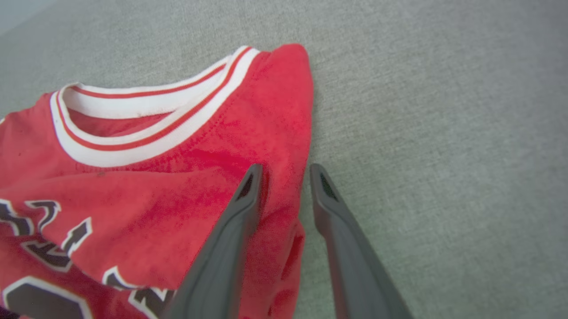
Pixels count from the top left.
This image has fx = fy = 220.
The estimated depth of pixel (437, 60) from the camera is 124 mm.
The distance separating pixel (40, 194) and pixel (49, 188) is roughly 6 mm.
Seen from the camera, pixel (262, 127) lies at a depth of 124 mm.
